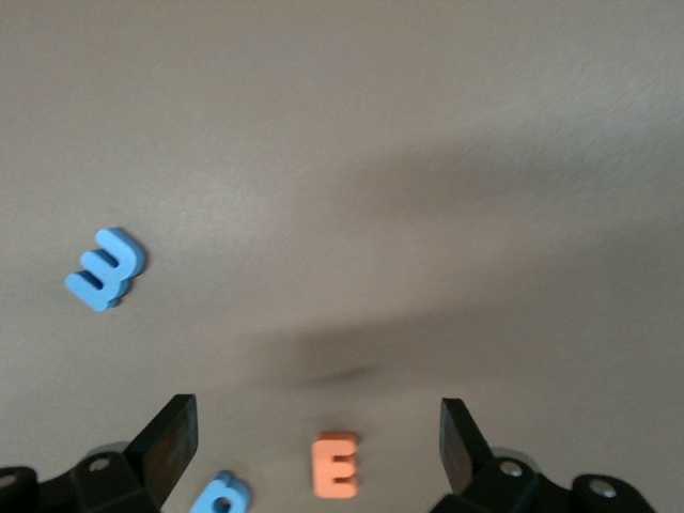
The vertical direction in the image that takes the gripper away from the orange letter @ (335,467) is up.
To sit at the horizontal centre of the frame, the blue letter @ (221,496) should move right.
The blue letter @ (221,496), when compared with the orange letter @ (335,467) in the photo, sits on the left.
